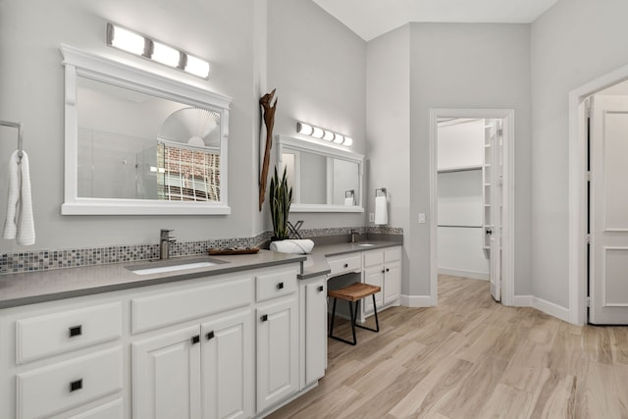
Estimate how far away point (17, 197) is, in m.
1.240
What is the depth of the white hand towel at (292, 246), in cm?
247.7
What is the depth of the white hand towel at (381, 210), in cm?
374.6
